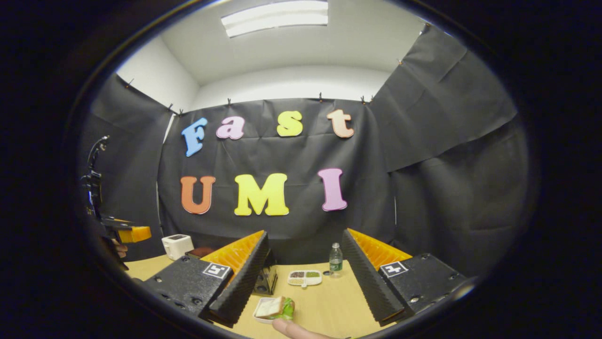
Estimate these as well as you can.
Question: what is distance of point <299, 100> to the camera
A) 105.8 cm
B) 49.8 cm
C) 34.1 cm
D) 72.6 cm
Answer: A)

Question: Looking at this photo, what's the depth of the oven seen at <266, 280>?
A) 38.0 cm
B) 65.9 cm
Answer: A)

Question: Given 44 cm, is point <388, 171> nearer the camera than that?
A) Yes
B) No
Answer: B)

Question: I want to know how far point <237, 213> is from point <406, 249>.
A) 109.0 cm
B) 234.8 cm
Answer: A)

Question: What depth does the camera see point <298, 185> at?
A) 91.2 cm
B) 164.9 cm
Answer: A)

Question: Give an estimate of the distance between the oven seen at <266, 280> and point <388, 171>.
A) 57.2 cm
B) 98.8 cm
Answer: B)

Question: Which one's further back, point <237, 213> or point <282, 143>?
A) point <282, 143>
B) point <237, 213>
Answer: A)

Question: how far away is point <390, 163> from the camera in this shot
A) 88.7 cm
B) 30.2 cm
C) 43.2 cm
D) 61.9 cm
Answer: A)

